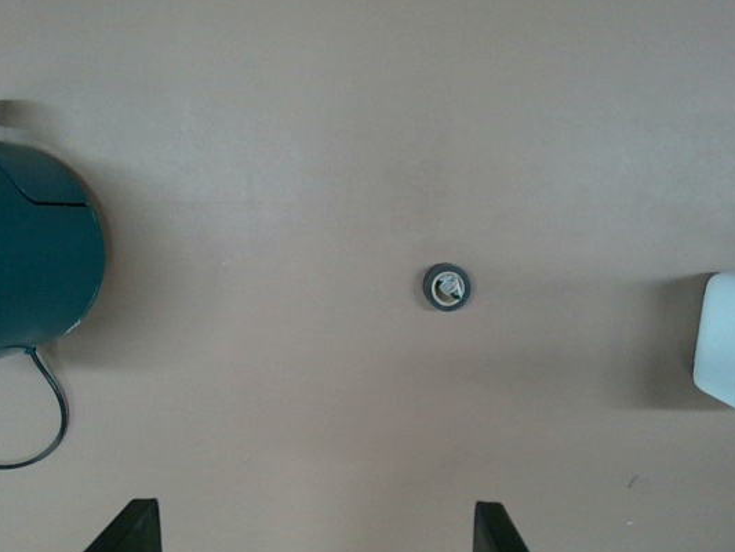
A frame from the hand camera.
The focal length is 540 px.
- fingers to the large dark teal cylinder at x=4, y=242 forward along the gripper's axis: 295 mm.
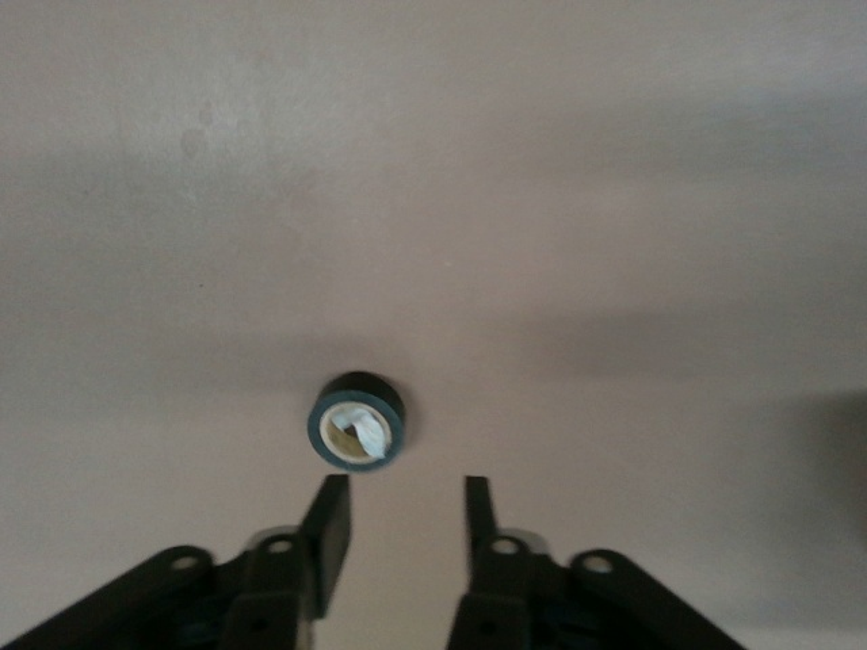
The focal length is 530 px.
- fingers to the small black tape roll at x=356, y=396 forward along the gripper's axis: 106 mm.
